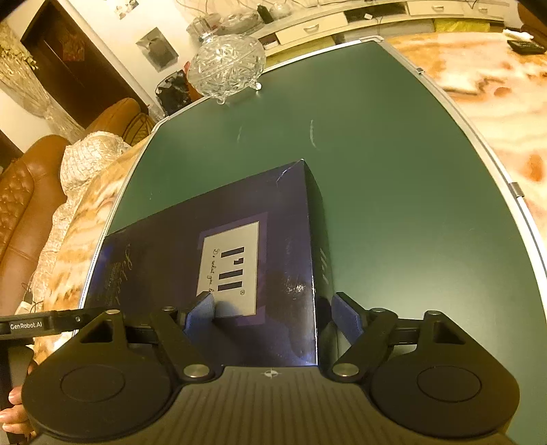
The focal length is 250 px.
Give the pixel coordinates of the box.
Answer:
(191, 240)

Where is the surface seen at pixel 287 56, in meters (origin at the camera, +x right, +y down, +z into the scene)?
(0.108, -1.199, 1.409)

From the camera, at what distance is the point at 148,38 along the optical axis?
4.557ft

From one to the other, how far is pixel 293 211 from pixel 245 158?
0.601 feet

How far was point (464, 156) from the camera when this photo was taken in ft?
0.580

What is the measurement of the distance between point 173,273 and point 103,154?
1.270 m

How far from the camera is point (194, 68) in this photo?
14.71 inches

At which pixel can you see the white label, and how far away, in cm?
(232,264), 15.3 cm

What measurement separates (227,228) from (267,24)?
1863mm

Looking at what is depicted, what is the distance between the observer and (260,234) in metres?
0.156

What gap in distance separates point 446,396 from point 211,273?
14.2cm

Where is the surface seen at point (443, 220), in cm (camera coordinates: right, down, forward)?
(13.2, -1.1, 16.3)

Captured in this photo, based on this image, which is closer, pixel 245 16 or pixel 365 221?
pixel 365 221

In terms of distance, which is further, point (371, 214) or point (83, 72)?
point (83, 72)

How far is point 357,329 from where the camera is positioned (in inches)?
3.72

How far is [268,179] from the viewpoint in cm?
17.7

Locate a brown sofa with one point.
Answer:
(20, 191)

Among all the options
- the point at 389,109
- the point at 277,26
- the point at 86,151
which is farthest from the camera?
the point at 277,26

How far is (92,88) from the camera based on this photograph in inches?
68.46

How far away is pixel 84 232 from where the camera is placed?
507 millimetres
